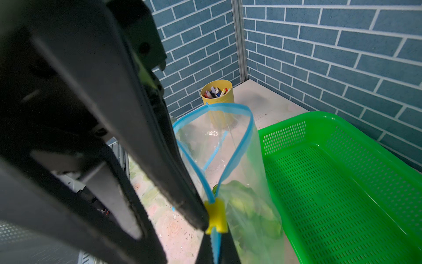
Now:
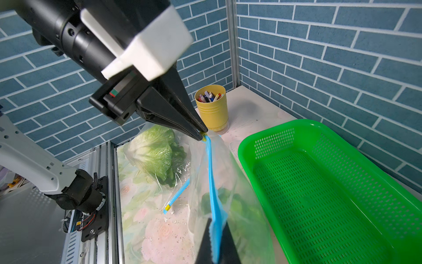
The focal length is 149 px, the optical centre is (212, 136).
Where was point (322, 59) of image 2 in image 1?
[336, 45]
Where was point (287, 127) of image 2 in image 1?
[297, 120]
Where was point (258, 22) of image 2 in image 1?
[265, 10]
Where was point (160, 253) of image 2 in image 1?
[169, 249]
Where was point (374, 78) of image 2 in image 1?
[398, 62]
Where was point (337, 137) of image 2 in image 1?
[354, 130]
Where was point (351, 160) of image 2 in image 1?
[370, 154]
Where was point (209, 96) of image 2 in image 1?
[215, 92]
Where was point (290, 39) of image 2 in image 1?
[300, 26]
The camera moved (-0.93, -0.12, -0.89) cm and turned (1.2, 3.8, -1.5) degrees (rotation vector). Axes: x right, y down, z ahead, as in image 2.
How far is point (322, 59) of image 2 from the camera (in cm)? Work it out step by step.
Match in image 1: (336, 45)
Lens distortion: small, but non-square pixels can throw off triangulation
Depth by eye ≈ 44.1 cm
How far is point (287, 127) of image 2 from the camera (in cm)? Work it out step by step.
Match in image 1: (297, 120)
Lens distortion: small
With the camera's turn undone = (297, 120) rotated by (-1.2, -3.8, 1.5) degrees = (285, 126)
Shift in x = 285 − 287 = -2 px, too small to triangulate
Depth by eye ≈ 45.6 cm
